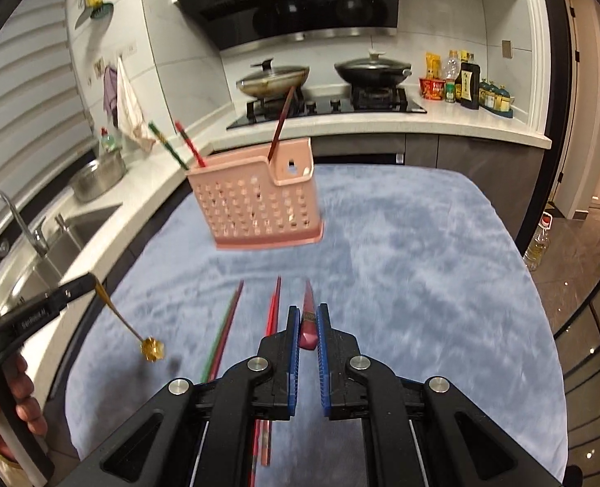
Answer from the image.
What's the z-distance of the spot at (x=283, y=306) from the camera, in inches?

12.2 in.

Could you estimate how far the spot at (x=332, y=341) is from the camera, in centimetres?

8.8 cm.

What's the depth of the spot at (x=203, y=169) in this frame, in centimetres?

33.1 cm.

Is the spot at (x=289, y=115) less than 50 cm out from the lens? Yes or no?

No.

